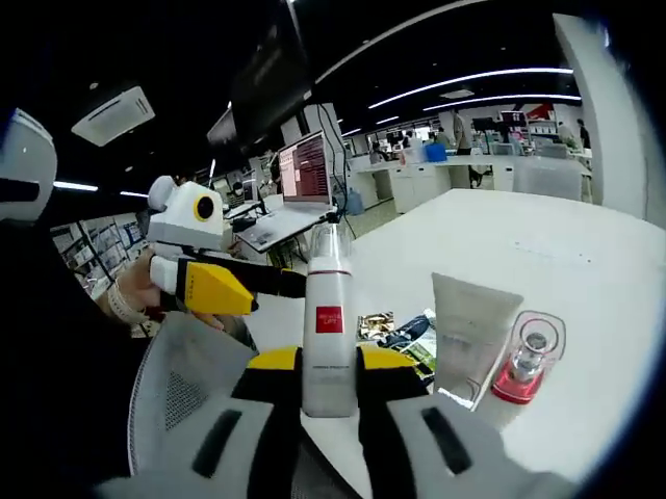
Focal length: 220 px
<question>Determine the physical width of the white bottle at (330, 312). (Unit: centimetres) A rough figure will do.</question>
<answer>About 3 centimetres.</answer>
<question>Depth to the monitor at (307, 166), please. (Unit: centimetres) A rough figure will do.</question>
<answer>About 66 centimetres.</answer>
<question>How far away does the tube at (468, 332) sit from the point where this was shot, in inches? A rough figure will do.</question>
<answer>About 4 inches.</answer>
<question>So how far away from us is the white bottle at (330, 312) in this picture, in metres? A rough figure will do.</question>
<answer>About 0.11 metres.</answer>
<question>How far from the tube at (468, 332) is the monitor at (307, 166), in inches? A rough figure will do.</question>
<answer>About 26 inches.</answer>
